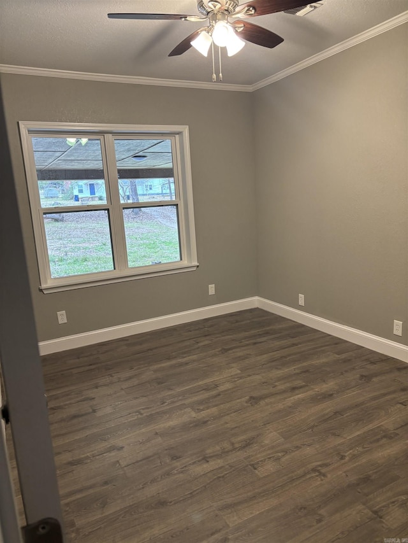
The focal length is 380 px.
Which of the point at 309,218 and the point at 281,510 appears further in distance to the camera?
the point at 309,218

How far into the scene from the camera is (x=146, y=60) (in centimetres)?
332

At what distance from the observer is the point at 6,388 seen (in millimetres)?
467

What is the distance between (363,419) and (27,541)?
2354 millimetres

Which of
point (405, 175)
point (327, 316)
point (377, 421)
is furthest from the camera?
point (327, 316)

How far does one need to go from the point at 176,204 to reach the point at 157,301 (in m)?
1.13

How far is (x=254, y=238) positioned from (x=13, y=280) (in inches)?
174

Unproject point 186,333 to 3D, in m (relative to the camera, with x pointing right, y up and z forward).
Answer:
(-0.19, -0.68, 4.12)

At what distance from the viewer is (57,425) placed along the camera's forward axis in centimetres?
257

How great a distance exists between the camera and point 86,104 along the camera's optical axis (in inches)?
144

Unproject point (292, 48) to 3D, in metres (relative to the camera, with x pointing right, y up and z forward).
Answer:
(0.77, 1.93, 3.29)

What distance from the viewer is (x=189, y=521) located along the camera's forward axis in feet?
5.74

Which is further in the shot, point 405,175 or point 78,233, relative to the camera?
point 78,233

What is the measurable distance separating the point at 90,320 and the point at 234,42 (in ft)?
9.45

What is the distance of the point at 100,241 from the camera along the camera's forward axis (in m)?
4.01

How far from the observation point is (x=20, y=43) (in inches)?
111

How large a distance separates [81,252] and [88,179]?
0.75 meters

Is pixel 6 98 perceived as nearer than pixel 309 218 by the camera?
Yes

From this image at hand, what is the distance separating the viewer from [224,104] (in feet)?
14.2

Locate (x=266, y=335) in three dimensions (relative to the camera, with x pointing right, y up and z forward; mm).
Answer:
(649, -665, 3967)

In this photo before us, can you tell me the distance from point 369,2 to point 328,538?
3.14m

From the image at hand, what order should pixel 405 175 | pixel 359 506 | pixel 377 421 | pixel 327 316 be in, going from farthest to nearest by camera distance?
pixel 327 316, pixel 405 175, pixel 377 421, pixel 359 506

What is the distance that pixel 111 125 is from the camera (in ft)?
12.4
